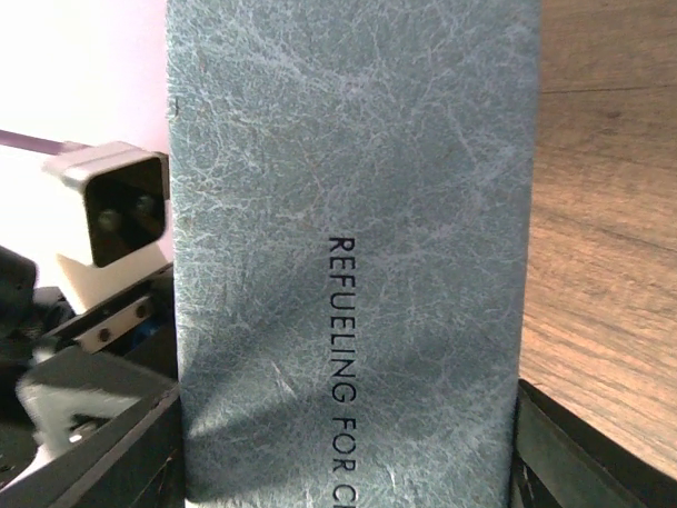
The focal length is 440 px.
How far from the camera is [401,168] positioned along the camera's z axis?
7.2 cm

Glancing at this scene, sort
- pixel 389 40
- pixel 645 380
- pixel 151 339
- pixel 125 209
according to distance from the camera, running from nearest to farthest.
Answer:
pixel 389 40, pixel 125 209, pixel 151 339, pixel 645 380

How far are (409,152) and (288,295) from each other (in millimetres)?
32

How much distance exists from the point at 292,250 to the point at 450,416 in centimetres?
4.0

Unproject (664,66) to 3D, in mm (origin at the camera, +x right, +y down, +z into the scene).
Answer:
(169, -98, 223)

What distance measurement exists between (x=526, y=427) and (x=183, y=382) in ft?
0.198

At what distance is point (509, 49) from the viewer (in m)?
0.070

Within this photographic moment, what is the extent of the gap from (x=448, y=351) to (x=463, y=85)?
4.5cm

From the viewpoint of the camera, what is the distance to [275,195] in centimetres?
7.4

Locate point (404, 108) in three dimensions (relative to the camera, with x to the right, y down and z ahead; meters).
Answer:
(0.011, -0.024, 0.071)

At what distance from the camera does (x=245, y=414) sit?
0.255 feet

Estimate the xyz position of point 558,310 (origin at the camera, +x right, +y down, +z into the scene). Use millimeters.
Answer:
(133, 34, 261)

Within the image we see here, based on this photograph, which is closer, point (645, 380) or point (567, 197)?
point (645, 380)

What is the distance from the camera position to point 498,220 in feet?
0.238

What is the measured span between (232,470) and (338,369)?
0.091 ft

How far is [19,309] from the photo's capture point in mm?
212

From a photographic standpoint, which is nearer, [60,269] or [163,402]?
[163,402]

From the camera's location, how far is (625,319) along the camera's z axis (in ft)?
0.766

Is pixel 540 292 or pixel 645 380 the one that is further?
pixel 540 292

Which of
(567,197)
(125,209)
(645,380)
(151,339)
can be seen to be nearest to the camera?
(125,209)

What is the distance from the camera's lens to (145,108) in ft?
1.995

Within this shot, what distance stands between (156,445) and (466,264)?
0.187ft

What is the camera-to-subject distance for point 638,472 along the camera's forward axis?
0.056 metres
